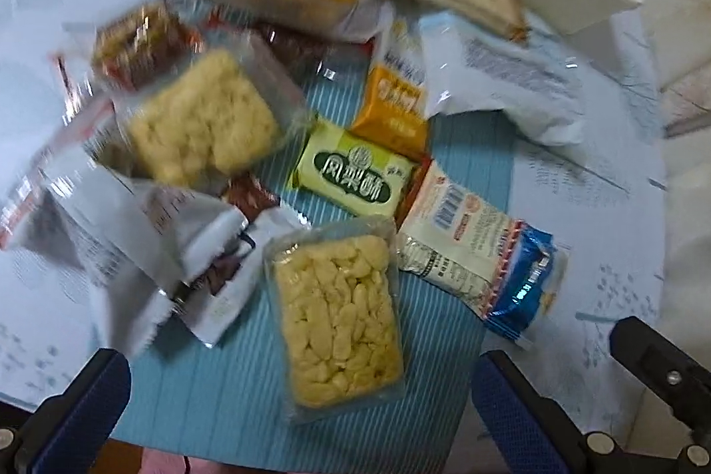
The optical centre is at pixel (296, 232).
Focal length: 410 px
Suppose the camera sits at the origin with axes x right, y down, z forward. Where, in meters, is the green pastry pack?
(0.030, -0.037, 0.224)

